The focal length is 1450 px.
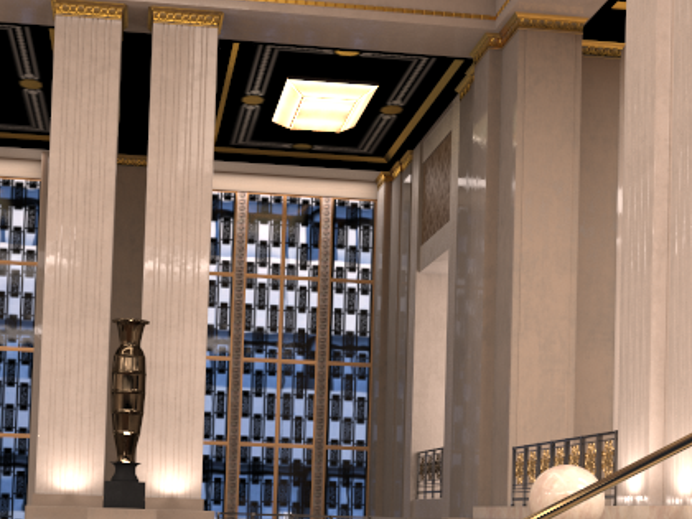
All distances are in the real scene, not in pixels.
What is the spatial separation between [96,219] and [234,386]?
7689 mm

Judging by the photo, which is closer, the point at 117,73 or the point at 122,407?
the point at 122,407

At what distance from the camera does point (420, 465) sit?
66.4 ft

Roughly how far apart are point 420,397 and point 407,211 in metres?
2.90

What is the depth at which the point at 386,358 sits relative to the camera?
2259 centimetres

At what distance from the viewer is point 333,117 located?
19.9m

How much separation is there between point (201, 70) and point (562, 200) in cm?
413

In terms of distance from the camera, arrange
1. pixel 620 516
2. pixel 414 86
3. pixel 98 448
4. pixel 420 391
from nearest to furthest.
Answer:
pixel 620 516
pixel 98 448
pixel 414 86
pixel 420 391

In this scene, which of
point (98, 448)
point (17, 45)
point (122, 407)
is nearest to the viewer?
point (122, 407)

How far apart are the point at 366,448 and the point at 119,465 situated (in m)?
9.51

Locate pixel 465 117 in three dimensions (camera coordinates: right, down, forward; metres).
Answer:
(1.47, -1.72, 18.23)

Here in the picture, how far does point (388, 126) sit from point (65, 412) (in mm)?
7675

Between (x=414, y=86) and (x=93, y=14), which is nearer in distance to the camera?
(x=93, y=14)

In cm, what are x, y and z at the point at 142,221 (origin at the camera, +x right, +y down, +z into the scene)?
(-311, -56, 2240)

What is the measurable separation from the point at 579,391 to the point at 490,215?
2.18 m

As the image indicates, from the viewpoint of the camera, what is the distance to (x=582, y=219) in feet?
53.7

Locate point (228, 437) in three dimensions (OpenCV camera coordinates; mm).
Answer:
(-1857, 2796, 22675)

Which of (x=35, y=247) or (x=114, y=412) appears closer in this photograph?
(x=114, y=412)

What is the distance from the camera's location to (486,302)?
52.6ft

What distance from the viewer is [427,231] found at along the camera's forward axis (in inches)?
811

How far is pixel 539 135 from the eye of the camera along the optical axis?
1570 cm

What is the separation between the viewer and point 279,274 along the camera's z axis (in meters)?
23.2

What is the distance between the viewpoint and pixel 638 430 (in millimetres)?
10701
